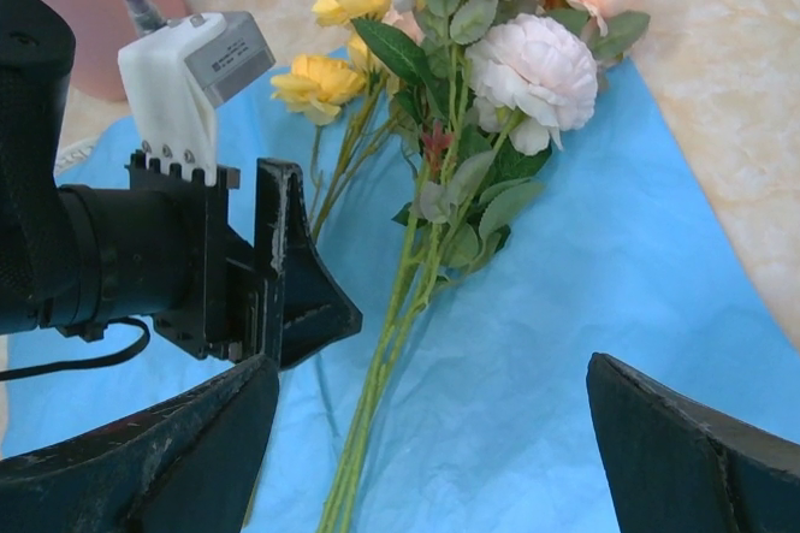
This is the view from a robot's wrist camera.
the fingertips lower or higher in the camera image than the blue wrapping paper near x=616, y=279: lower
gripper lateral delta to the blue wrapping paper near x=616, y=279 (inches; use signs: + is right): +4.3
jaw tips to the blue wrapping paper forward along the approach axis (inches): 5.2
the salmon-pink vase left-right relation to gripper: left
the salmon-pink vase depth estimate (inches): 15.6
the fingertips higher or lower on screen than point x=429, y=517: higher
